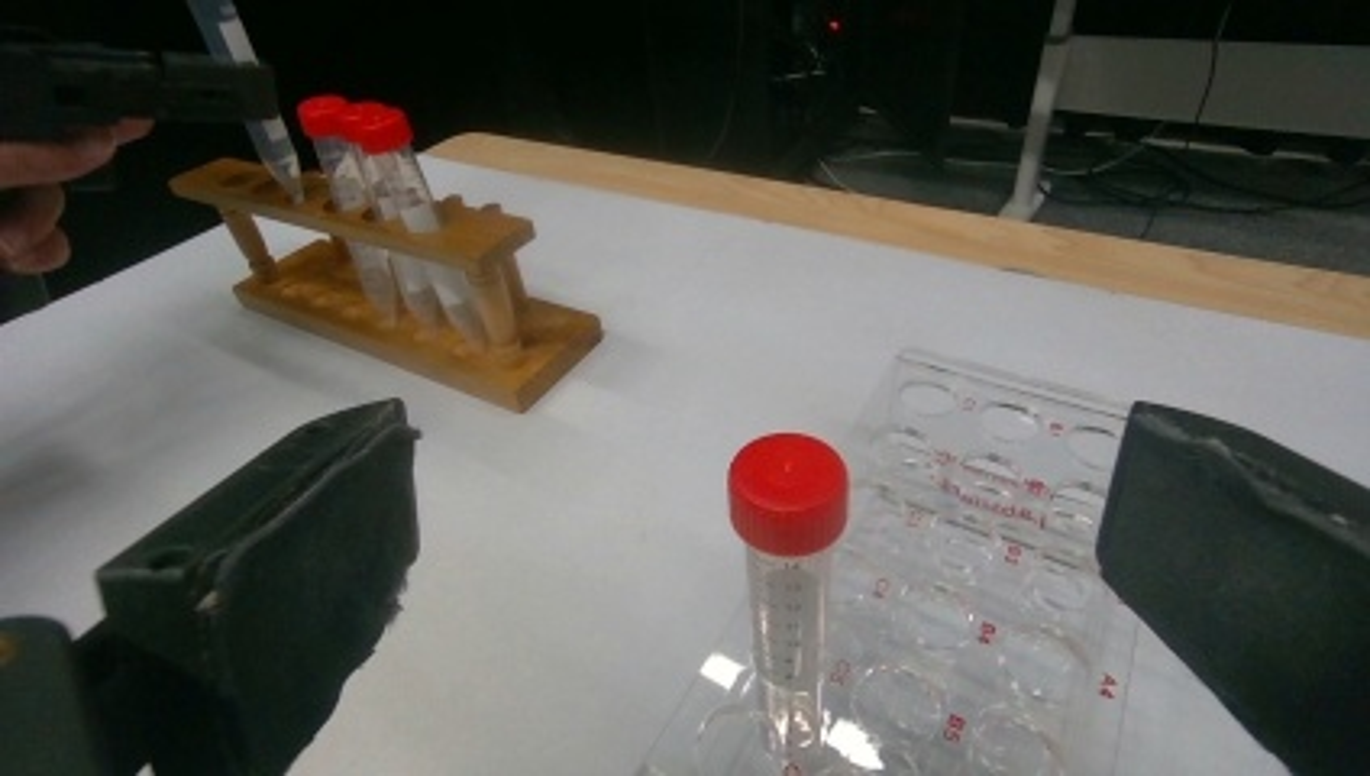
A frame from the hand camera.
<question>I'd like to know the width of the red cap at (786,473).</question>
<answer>0.019 metres</answer>
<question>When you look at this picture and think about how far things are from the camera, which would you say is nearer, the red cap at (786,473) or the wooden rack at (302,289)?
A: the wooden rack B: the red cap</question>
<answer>B</answer>
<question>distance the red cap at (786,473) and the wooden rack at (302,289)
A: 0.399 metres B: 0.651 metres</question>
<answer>A</answer>
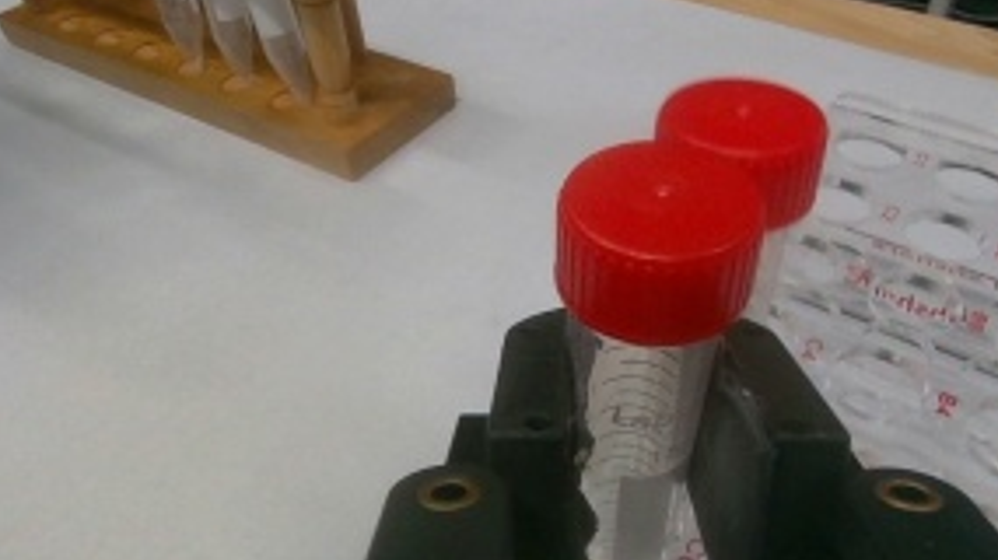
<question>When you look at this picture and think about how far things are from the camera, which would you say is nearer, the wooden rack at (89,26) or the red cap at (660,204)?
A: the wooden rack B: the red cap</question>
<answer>B</answer>
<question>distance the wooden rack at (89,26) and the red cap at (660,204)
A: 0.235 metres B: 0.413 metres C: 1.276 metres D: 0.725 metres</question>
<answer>B</answer>
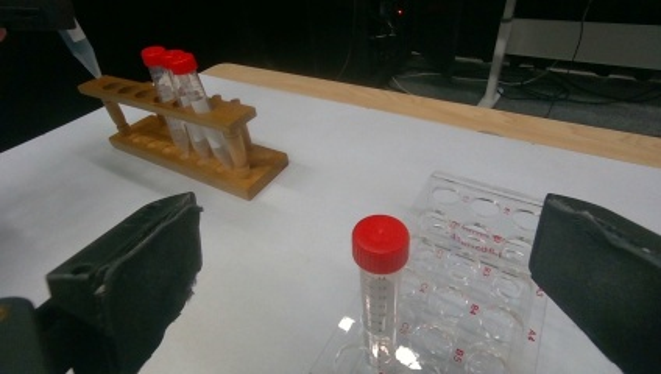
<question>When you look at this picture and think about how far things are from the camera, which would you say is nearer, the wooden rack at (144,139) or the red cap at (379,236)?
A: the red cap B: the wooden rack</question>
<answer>A</answer>
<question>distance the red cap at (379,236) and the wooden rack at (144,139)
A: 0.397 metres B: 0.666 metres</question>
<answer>A</answer>
